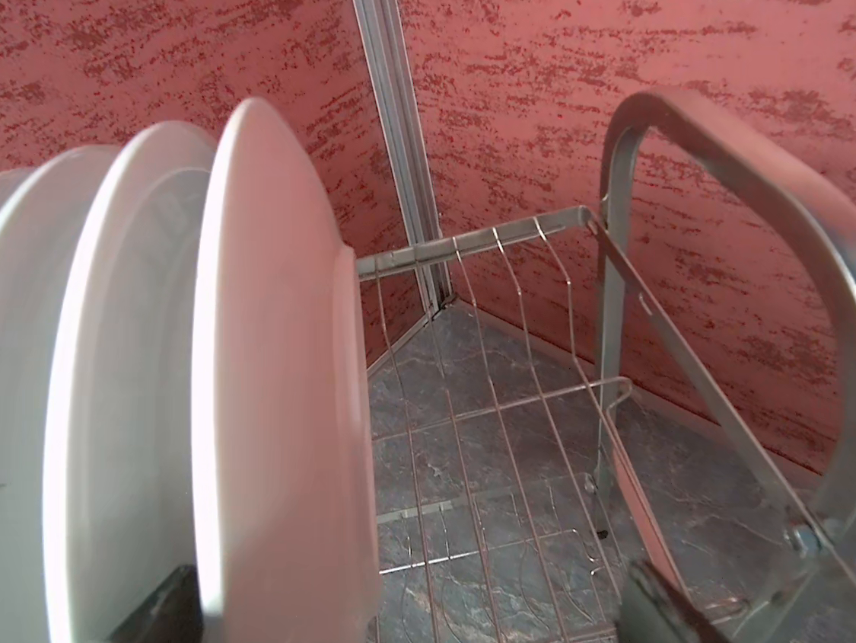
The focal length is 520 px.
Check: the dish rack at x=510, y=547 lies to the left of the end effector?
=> no
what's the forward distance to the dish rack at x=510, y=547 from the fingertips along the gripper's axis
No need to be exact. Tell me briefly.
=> 28 cm forward.
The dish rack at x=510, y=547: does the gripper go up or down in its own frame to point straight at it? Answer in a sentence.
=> It's down in the gripper's frame.
